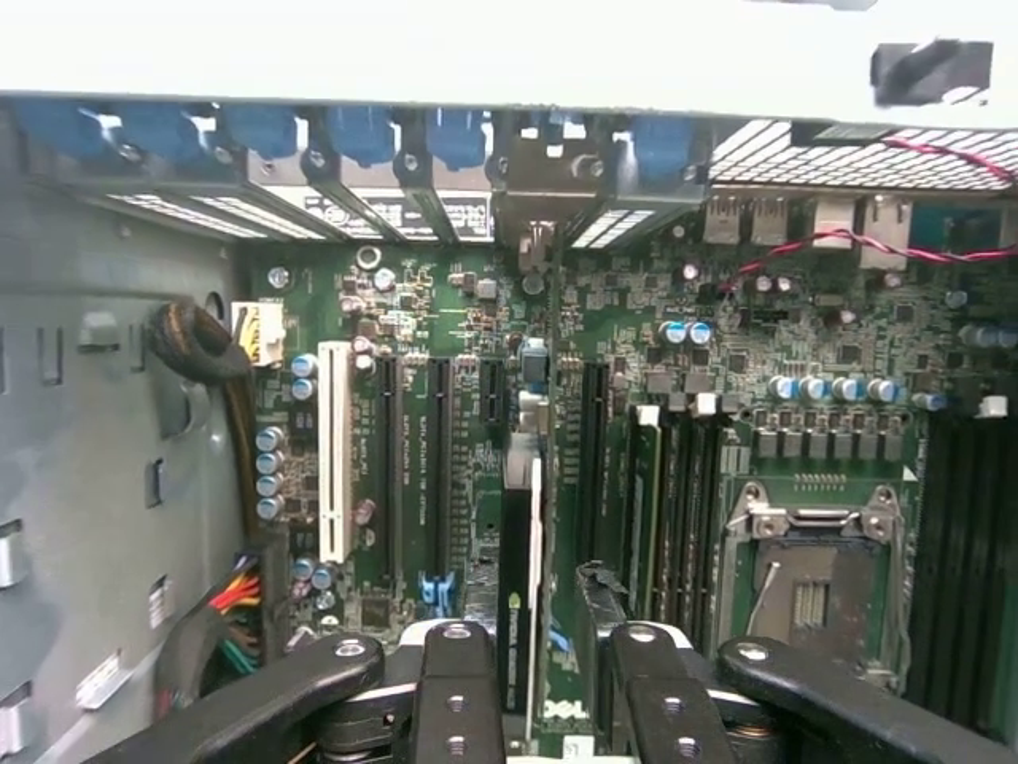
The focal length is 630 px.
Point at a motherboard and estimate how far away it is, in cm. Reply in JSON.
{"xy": [697, 425], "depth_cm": 24.4}
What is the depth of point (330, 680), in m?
0.089
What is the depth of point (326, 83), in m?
0.095
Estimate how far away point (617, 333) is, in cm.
25.0
